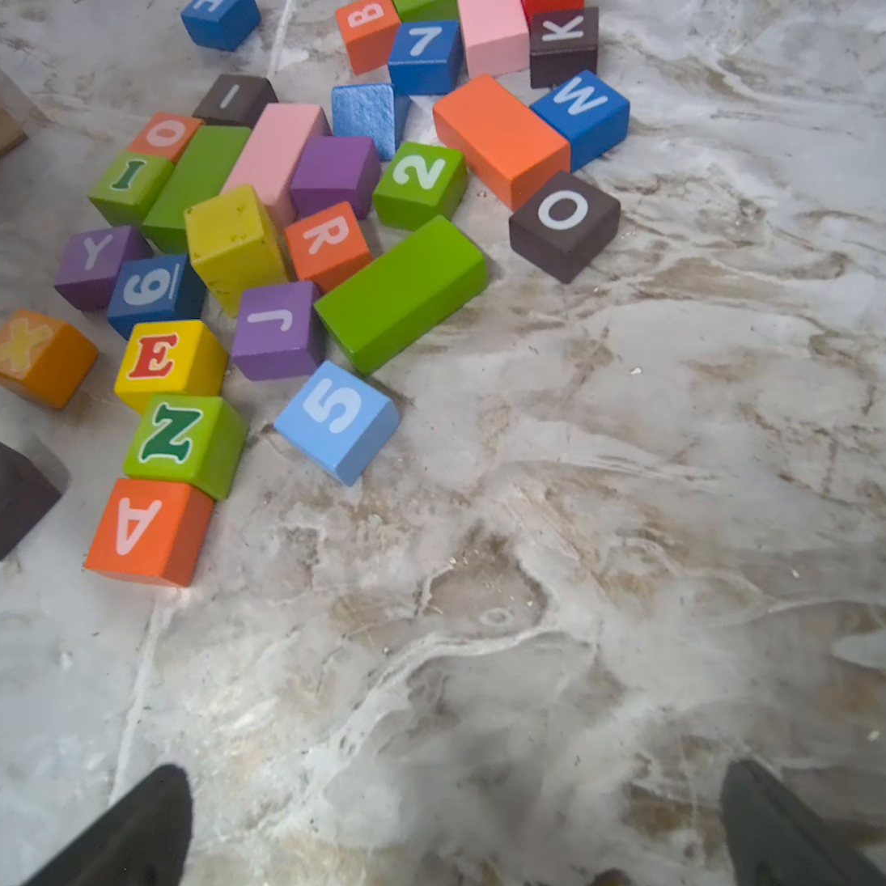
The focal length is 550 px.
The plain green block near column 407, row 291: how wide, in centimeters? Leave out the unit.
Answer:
3.1
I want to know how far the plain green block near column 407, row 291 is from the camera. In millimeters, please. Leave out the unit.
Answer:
196
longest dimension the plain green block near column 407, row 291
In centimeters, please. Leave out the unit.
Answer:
6.0
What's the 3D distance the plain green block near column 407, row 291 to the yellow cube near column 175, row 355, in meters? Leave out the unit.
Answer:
0.086
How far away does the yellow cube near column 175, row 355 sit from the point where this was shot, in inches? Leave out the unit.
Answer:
7.7
